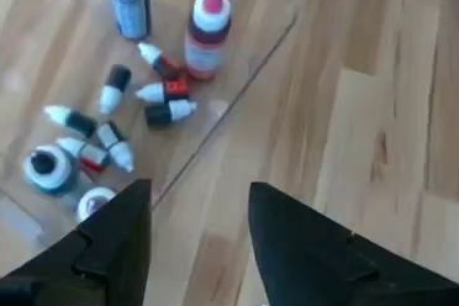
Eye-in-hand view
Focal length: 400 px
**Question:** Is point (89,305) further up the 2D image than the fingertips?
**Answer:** no

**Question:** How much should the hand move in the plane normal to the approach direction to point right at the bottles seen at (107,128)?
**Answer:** left: 69 mm / down: 65 mm

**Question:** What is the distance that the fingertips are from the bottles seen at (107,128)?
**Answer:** about 260 mm

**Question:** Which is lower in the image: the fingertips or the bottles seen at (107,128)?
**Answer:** the fingertips

